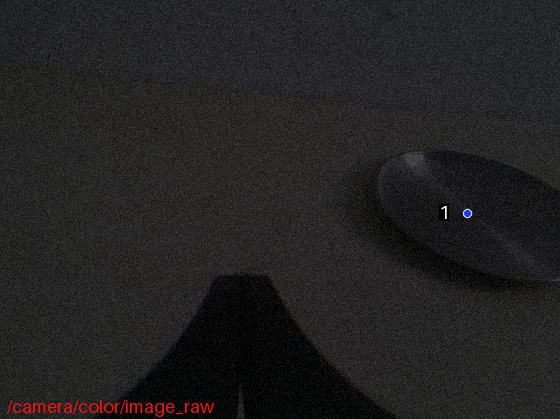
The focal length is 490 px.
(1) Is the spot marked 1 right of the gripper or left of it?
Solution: right
